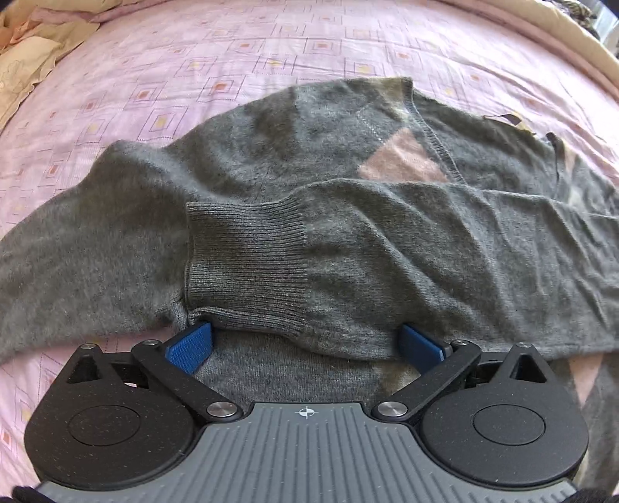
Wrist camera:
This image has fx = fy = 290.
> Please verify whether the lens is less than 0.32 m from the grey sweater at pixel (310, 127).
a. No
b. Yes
b. Yes
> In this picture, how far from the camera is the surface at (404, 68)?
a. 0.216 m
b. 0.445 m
a. 0.216 m
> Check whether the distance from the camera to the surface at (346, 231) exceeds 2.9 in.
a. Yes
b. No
a. Yes
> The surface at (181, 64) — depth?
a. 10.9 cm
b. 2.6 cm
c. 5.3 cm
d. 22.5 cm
d. 22.5 cm
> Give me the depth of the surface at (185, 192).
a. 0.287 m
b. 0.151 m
b. 0.151 m
